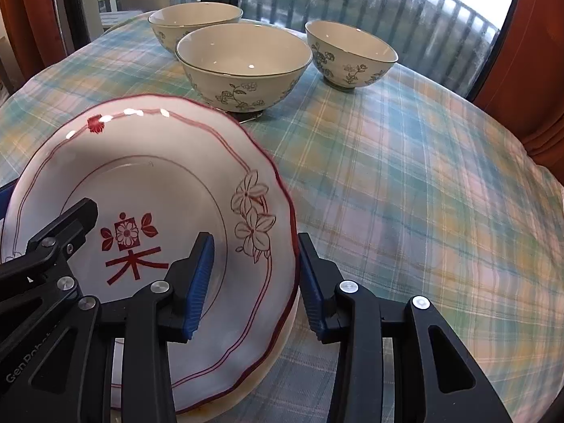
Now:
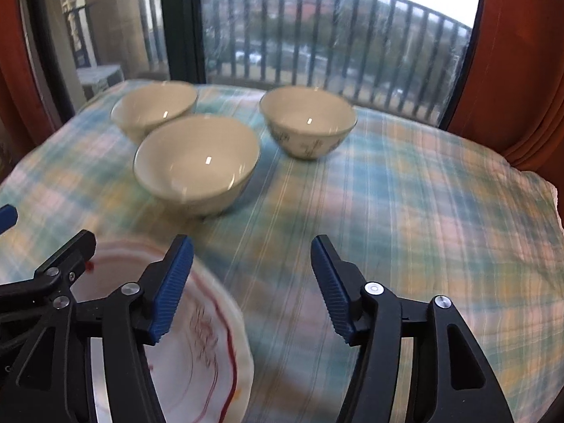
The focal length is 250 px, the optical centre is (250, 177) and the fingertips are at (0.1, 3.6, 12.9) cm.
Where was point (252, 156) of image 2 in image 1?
[303, 58]
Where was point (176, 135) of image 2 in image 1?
[222, 34]
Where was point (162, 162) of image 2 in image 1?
[206, 56]
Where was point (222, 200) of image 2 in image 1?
[271, 87]
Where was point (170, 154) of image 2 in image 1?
[214, 50]
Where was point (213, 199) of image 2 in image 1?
[262, 82]
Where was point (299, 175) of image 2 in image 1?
[337, 100]
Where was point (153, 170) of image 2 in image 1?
[197, 59]
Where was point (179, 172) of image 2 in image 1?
[222, 67]
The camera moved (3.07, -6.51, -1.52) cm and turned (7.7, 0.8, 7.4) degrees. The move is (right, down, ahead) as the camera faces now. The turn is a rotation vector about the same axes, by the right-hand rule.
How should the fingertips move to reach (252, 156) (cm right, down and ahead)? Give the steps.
In image 1: (303, 58)
Lens distortion: too large to triangulate
Depth by eye ≈ 23.6 cm
Right of the camera = (x - centre x) × depth / focal length = (252 - 250) × 23.6 / 250 = 0.2 cm
Down from the camera = (y - centre y) × depth / focal length = (156 - 177) × 23.6 / 250 = -2.0 cm
From the fingertips = (right, down, depth) - fingertips = (0.2, -2.0, 23.6) - (0.1, 3.6, 12.9) = (0.1, -5.6, 10.7) cm
Between the fingers? no
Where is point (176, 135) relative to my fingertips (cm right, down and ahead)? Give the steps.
In image 1: (222, 34)
Lens distortion: too large to triangulate
Depth by eye ≈ 26.9 cm
Right of the camera ≈ -8.3 cm
Down from the camera ≈ -4.6 cm
From the fingertips = (right, down, depth) - fingertips = (-8.3, -4.6, 26.9) - (0.1, 3.6, 12.9) = (-8.4, -8.2, 14.0) cm
Between the fingers? no
